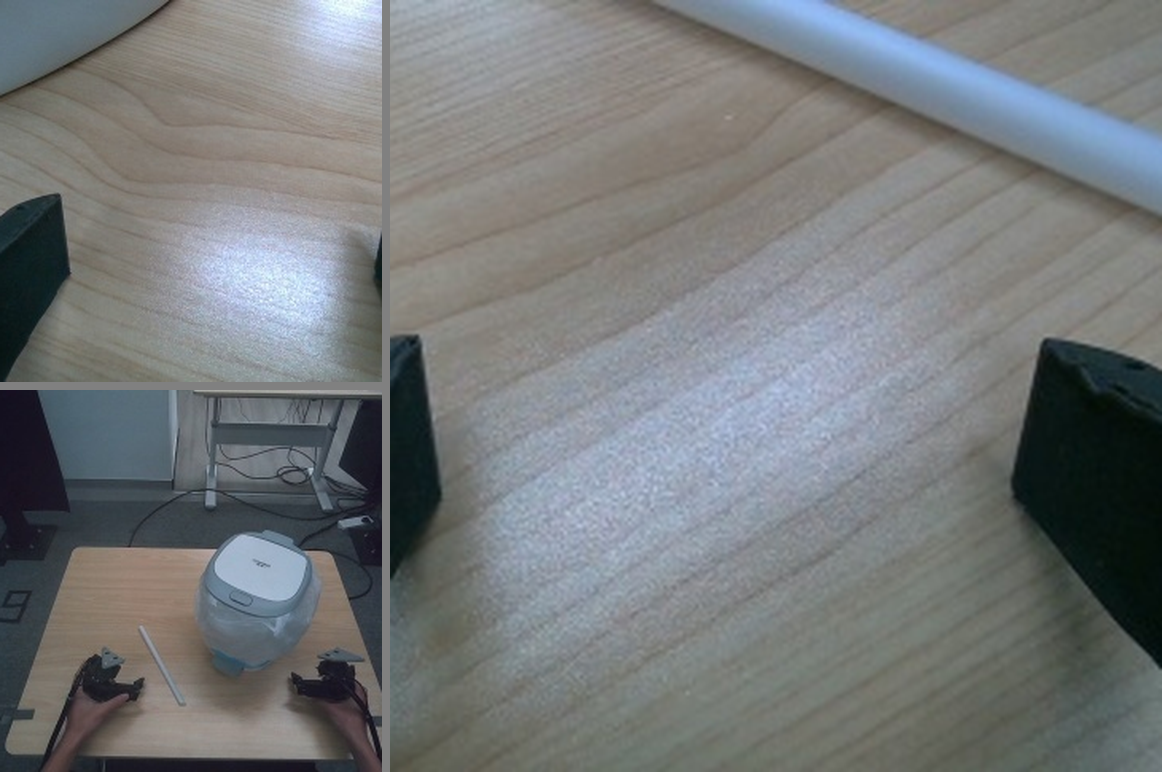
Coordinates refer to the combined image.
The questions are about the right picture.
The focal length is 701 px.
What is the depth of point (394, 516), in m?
0.080
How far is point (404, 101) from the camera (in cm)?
13.1
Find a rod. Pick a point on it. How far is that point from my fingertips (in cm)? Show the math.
Where the fingertips would meet: pixel (741, 432), depth ≈ 11.4 cm
Rod: pixel (1031, 130), depth ≈ 12.6 cm
Forward = object depth - fingertip depth = 12.6 - 11.4 = 1.2 cm
Right of the fingertips ≈ 5.4 cm
Down from the fingertips ≈ -5.4 cm
Straight-line distance = √(forward² + right² + down²) = √(1.2² + 5.4² + (-5.4)²) = 7.7 cm
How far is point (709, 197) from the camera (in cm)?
12.3
